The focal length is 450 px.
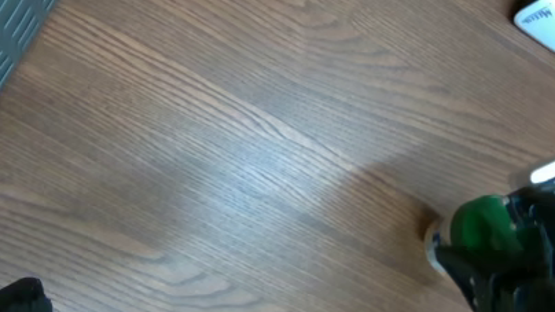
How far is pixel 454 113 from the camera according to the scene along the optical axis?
491 millimetres

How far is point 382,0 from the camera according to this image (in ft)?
1.55

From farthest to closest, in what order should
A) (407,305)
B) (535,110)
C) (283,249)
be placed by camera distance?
(535,110)
(407,305)
(283,249)

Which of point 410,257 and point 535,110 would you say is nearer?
point 410,257

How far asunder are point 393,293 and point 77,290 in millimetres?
306

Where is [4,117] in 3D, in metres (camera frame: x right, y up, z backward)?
(-0.234, 0.033, -0.374)

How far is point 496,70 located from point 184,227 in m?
0.38

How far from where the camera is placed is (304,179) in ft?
1.46

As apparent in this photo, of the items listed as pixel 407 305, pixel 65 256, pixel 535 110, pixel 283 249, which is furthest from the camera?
pixel 535 110

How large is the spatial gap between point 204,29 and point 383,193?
0.802ft

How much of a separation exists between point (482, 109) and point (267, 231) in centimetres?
27.8

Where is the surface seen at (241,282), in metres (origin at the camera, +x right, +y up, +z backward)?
(-0.035, -0.120, -0.425)

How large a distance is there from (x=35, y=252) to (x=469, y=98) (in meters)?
0.46

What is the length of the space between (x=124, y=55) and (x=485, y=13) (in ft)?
1.30

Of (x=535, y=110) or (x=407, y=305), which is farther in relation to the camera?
(x=535, y=110)

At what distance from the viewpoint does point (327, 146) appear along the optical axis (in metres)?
0.45

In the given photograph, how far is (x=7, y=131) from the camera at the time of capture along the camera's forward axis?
374 millimetres

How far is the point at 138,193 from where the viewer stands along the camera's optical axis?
0.40 meters

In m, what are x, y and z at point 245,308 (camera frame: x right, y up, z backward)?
(-0.031, -0.145, -0.426)

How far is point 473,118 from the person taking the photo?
49.7cm

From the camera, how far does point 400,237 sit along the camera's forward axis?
0.47m

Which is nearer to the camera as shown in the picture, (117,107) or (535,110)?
(117,107)

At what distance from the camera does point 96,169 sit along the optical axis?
0.39m
